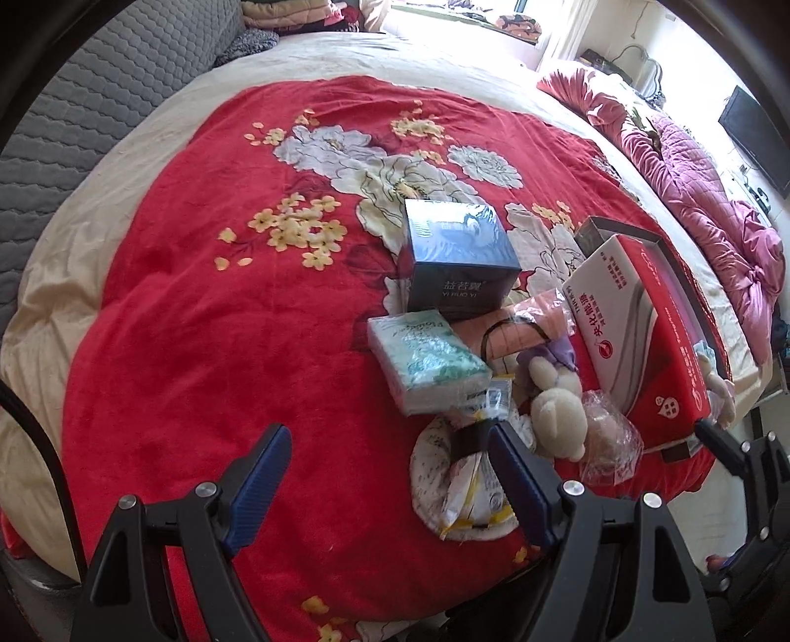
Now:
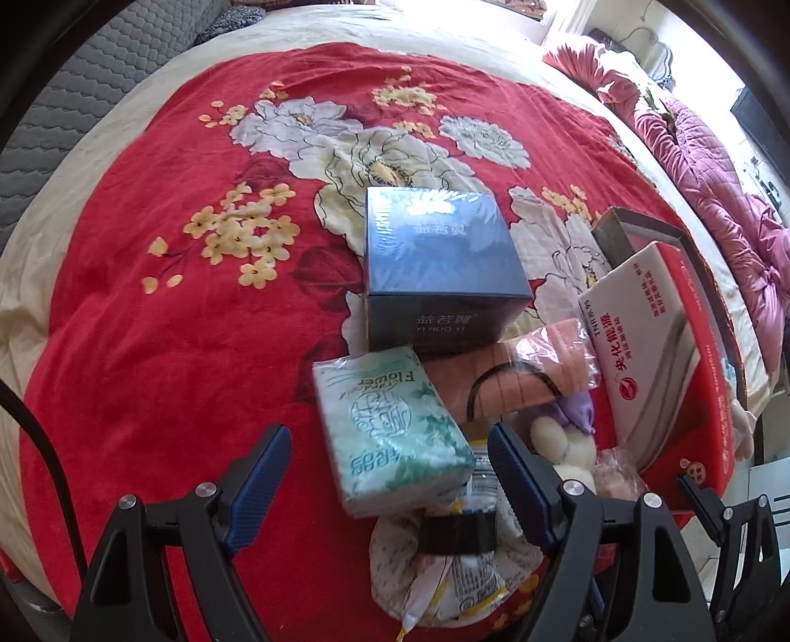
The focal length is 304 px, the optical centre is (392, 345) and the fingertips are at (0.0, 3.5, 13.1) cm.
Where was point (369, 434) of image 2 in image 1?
[418, 351]
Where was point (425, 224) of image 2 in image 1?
[447, 221]
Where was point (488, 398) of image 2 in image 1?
[496, 343]
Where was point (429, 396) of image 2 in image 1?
[455, 337]
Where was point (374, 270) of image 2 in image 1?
[413, 250]
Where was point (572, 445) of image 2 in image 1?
[561, 376]
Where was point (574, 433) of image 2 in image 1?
[562, 368]
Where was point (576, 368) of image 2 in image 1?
[557, 319]
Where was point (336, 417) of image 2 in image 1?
[392, 345]
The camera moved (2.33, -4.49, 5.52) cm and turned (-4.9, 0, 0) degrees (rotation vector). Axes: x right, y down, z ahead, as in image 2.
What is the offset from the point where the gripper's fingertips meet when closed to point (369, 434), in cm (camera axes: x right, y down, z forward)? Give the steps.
Same point in image 1: (418, 351)
Lens distortion: small
Without the rotation = (418, 351) rotated by (4.9, 0, 0) degrees = (418, 325)
Shift in y = 325 − 434 = -109 px
Pixels from centre = 325 − 345 = -20 px
Depth = (focal length × move down − pixels from centre × move ahead) ÷ shift = (304 × (-4.49) − (-20) × 5.52) ÷ (-109) = (-1364.96 − (-110.4)) ÷ (-109) = -1254.56 ÷ (-109) = 11.5 cm
Right of the camera = (x − centre x) × depth ÷ focal length = (369 − 392) × 11.5 ÷ 304 = -0.9 cm
Down from the camera = (y − centre y) × depth ÷ focal length = (434 − 345) × 11.5 ÷ 304 = 3.4 cm
Offset = (right, down, depth) − fingertips = (-0.9, 3.4, 11.5) − (0.0, 3.5, 13.1) = (-0.9, -0.1, -1.6) cm
Is that point where the fingertips would close? yes
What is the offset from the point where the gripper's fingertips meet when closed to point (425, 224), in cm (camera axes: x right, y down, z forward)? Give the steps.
Same point in image 1: (447, 221)
Lens distortion: too large to triangulate
Estimated depth ≈ 13.8 cm
Right of the camera ≈ 1.6 cm
Down from the camera ≈ -5.8 cm
Offset = (right, down, depth) − fingertips = (1.6, -5.8, 13.8) − (0.0, 3.5, 13.1) = (1.6, -9.3, 0.7) cm
Is that point where the fingertips would close? no
